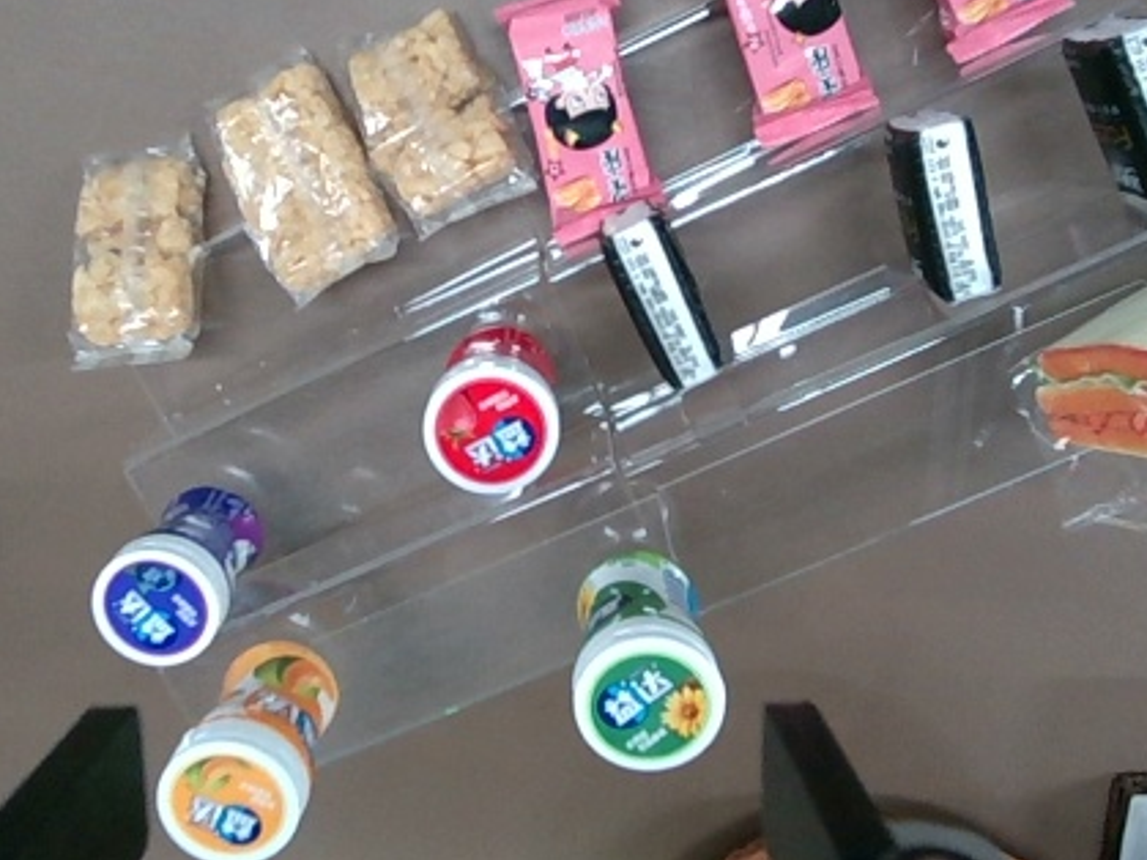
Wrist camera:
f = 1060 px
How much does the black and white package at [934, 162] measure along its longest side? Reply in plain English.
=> Physically, the black and white package at [934, 162] is about 77 mm in length.
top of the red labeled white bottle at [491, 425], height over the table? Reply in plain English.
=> The top of the red labeled white bottle at [491, 425] is 167 mm above the table.
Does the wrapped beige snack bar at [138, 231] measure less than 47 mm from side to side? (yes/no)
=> No.
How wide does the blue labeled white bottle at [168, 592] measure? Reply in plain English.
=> The width across the blue labeled white bottle at [168, 592] works out to 49 mm.
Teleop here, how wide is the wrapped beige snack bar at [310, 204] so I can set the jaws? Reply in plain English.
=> To grasp the wrapped beige snack bar at [310, 204], the gripper must open about 73 mm.
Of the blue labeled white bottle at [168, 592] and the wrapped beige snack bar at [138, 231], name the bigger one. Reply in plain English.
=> Setting the blue labeled white bottle at [168, 592] against the wrapped beige snack bar at [138, 231], the bigger one is the wrapped beige snack bar.
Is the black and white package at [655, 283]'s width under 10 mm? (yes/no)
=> No.
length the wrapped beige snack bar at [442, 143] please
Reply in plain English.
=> The object referred to as the wrapped beige snack bar at [442, 143] is roughly 101 mm long.
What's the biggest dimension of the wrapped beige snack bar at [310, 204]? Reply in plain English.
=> The estimated length of the wrapped beige snack bar at [310, 204] is 106 mm.
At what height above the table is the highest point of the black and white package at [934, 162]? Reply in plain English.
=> Measured up from the table, the highest point of the black and white package at [934, 162] is at 141 mm.
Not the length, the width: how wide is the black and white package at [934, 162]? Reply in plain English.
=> For the black and white package at [934, 162], the width is 33 mm.
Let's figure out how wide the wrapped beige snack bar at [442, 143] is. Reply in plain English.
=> The wrapped beige snack bar at [442, 143] is roughly 71 mm across.
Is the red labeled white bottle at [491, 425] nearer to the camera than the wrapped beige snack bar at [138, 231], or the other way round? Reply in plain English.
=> In the comparison between the wrapped beige snack bar at [138, 231] and the red labeled white bottle at [491, 425], the closer to the camera is the red labeled white bottle.
